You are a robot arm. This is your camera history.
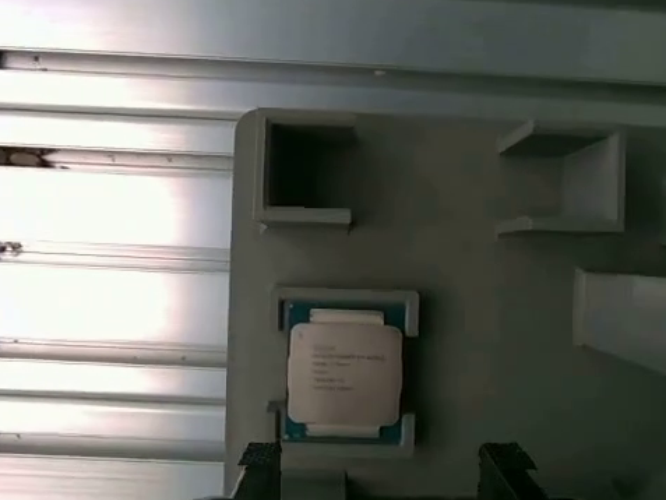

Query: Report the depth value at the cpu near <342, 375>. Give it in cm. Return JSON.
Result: {"value_cm": 20.9}
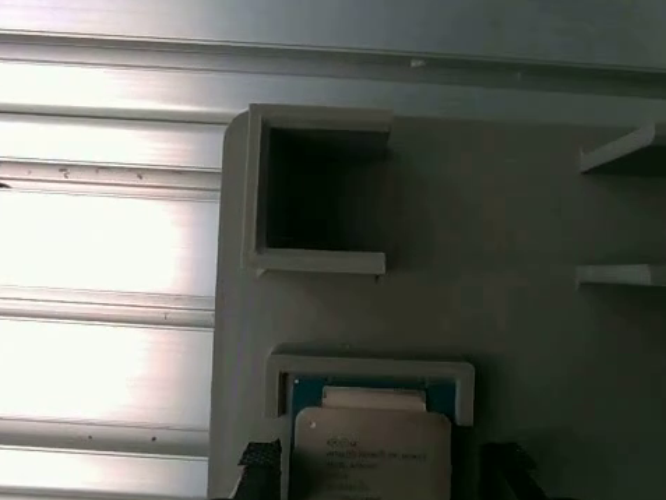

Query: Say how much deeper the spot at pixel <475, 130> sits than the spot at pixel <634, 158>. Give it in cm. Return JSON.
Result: {"value_cm": 2.3}
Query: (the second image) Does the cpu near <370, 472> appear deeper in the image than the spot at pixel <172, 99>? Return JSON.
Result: {"value": false}
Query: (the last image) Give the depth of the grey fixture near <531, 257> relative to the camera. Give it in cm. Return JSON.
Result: {"value_cm": 16.3}
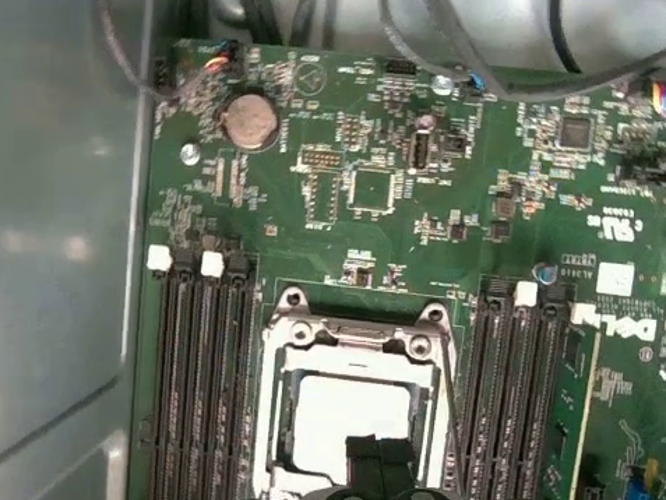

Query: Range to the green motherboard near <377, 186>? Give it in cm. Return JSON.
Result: {"value_cm": 21.7}
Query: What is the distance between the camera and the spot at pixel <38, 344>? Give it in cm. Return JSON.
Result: {"value_cm": 16.9}
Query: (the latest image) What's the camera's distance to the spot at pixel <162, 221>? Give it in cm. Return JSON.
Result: {"value_cm": 22.7}
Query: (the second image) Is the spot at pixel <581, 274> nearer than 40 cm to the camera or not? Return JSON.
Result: {"value": true}
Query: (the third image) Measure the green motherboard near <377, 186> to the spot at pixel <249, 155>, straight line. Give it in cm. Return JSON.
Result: {"value_cm": 5.3}
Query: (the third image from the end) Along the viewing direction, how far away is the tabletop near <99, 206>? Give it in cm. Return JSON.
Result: {"value_cm": 23.0}
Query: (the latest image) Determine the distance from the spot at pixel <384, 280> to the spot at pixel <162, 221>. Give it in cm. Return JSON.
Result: {"value_cm": 9.3}
